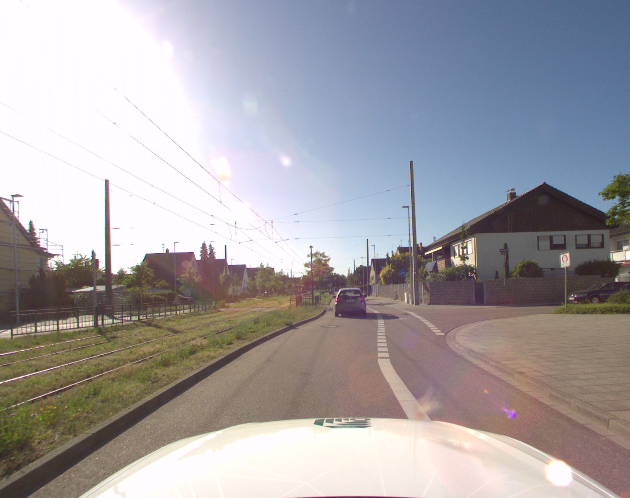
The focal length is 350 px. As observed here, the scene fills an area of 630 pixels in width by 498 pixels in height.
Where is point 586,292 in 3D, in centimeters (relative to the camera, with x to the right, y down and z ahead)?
(1679, 266, 2007)

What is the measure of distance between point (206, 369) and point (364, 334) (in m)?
5.95

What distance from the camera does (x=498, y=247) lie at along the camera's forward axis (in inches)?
1130

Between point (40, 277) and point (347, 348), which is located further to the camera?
point (40, 277)

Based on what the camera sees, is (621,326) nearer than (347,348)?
No

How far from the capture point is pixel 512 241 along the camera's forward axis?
28.7 metres

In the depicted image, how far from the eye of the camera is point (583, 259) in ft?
92.4

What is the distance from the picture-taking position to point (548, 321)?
11.9 meters

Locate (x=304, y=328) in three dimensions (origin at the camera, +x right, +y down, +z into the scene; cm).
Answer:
(-35, 300, 1285)

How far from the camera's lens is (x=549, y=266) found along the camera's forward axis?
92.7 feet

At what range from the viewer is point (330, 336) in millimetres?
10681

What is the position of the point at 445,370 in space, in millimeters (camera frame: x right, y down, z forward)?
(2423, 2211, 6011)

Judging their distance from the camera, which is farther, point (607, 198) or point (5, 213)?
point (5, 213)

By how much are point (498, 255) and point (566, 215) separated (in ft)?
22.2

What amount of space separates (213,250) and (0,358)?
205 feet

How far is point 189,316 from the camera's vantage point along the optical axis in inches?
875

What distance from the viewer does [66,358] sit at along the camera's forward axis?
8.36 metres

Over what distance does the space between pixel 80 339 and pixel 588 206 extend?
35.8m

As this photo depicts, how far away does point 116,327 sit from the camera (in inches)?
626

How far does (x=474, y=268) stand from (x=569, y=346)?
22002 mm

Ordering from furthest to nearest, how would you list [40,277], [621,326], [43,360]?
[40,277] > [621,326] > [43,360]

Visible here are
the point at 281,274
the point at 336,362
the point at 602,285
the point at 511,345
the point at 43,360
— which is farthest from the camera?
the point at 281,274

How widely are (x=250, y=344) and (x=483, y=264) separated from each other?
25.5 meters
